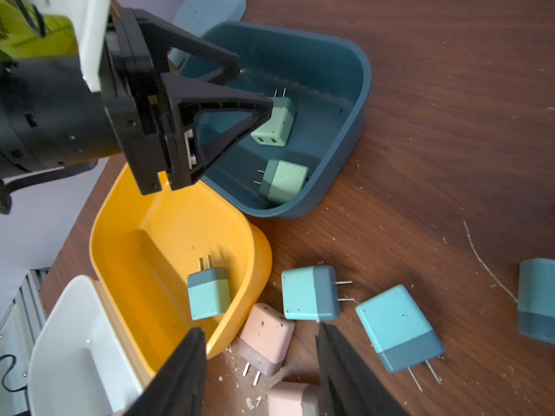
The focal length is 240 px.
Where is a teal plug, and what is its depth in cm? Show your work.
Location: (208, 283)
Edges: (188, 289), (228, 284)
Apparent span = √((228 − 188)² + (289 − 284)²) = 40 px
Physical span ≈ 4.5 cm
Distance from the camera = focal length × physical span ÷ apparent span = 240 × 4.5 ÷ 40 = 27.0 cm
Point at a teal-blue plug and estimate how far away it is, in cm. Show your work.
Location: (403, 337)
Edges: (379, 356), (430, 325)
Apparent span = √((430 − 379)² + (356 − 325)²) = 60 px
Physical span ≈ 4.0 cm
Distance from the camera = focal length × physical span ÷ apparent span = 240 × 4.0 ÷ 60 = 16.0 cm
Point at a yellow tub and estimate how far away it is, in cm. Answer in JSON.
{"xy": [152, 234], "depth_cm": 35.6}
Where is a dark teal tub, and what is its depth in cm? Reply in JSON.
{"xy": [314, 64], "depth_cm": 24.5}
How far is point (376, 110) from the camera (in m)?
0.25
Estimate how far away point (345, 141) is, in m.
0.20
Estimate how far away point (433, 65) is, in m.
0.24
